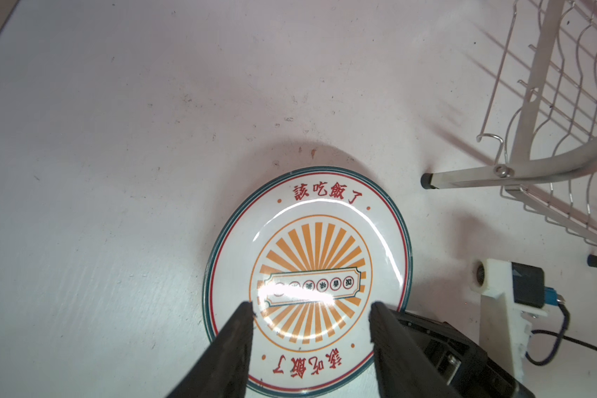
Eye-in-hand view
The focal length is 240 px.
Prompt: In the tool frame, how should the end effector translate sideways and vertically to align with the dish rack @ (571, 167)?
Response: Go 15.3 cm right and 3.3 cm up.

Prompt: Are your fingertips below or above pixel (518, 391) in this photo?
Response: In the photo, the fingertips are above pixel (518, 391).

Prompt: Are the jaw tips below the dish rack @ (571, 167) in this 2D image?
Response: Yes.

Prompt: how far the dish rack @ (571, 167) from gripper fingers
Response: I'd put it at 16.9 cm.

